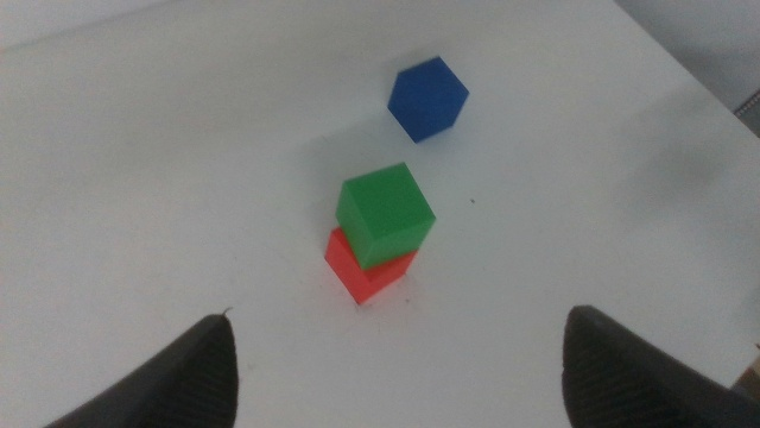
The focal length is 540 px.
Question: Teleop check — nudging the hand 10 centimetres forward, would it still be short of the green cube at (382, 212)?
Answer: yes

Question: How far does the arm still need to advance before the fingertips are even with the blue cube at (428, 98)? Report lengths in centimetres. A rough figure will do. Leave out the unit.
Answer: 42

Question: How far in front of the tool tip does the red cube at (359, 272) sit along the approach axis, ignoring sideways offset? Report lengths in centimetres. A rough figure will do. Leave out the unit.
Answer: 27

Question: left/right distance from the fingertips to the blue cube at (428, 98)
Report lengths in centimetres. A rough figure will do. Leave out the unit. Use signs: + is right.
Answer: 4

Question: Figure out whether the red cube at (359, 272) lies left or right of the hand.
Answer: left

